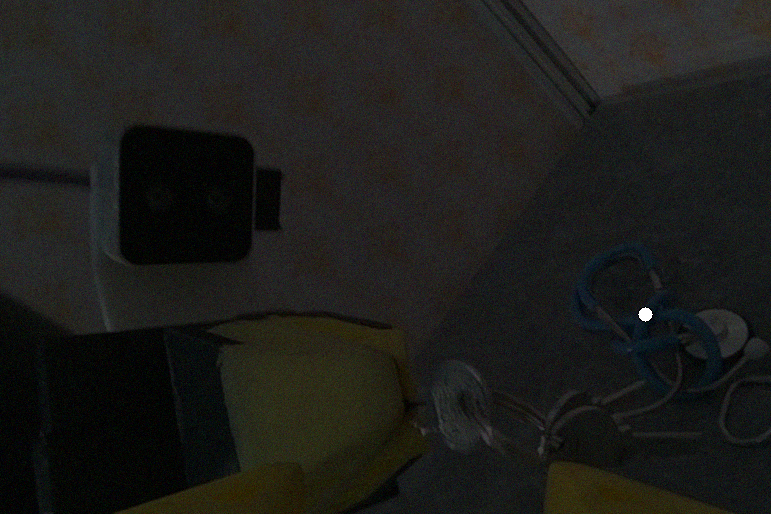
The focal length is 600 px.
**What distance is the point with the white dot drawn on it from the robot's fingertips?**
36.1 centimeters

